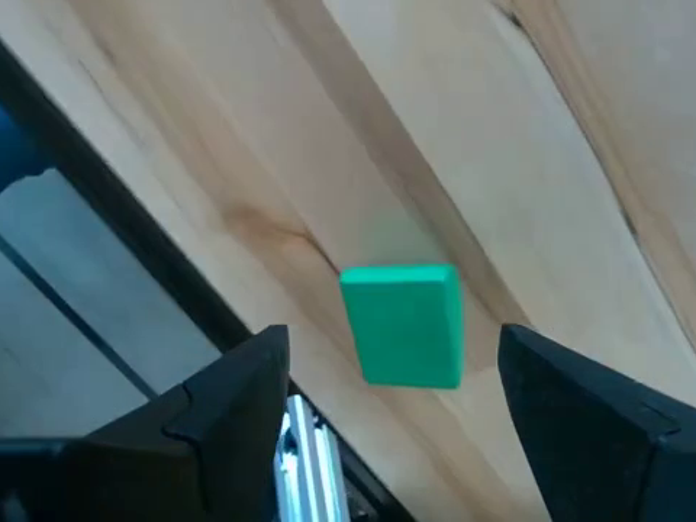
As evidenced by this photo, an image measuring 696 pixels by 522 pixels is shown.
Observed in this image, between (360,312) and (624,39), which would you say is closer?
(624,39)

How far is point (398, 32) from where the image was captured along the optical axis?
0.116 m

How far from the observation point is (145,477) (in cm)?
4.8

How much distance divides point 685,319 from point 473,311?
5.9 cm

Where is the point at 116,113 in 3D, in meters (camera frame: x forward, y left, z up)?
(0.153, 0.075, 0.048)

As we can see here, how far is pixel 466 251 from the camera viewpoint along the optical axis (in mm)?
140

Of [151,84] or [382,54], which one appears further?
[151,84]

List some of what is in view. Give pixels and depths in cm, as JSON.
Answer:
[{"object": "small green wooden cube", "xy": [403, 325], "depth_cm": 14.9}]

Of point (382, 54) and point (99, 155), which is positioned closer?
point (382, 54)

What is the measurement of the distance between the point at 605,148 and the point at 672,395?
0.276 ft

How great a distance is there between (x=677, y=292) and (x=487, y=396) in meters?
0.069

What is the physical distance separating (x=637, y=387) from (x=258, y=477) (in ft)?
0.213

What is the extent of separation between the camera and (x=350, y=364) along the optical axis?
0.589 ft

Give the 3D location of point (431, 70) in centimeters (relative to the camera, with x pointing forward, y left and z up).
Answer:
(11.8, -2.1, 4.8)

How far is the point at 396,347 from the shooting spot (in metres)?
0.154

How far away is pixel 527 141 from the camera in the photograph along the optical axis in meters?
0.120

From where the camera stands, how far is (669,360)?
13.9 centimetres

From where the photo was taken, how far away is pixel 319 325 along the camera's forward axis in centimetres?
17.4
